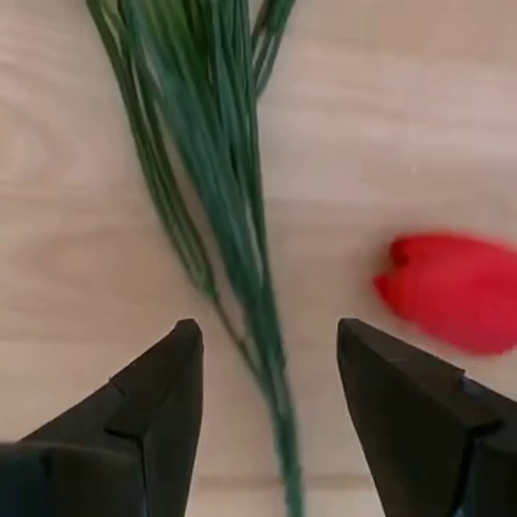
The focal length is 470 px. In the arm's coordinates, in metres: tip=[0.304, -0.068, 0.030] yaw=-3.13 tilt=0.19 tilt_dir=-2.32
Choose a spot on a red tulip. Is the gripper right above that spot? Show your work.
Red tulip: pixel (461, 286)
Spot straight below the gripper: (242, 300)
Offset right in the picture: about 0.056 m
Offset up in the picture: about 0.008 m
Picture right, in the arm's axes = (cos(yaw), sin(yaw)) = (cos(-3.13), sin(-3.13)) = (-1.000, -0.012)
Picture up, in the arm's axes = (-sin(yaw), cos(yaw)) = (0.012, -1.000)
Move = offset right * picture right + offset up * picture up = 0.056 * (-1.000, -0.012) + 0.008 * (0.012, -1.000) = (-0.056, -0.009) m
Target = tip + move = (0.304, -0.068) + (-0.056, -0.009) = (0.248, -0.077) m
Length of the move = sqrt((-0.056)^2 + (-0.009)^2) = 0.057 m
Lined up (within 0.02 m)? 0.057 >= 0.02, so no
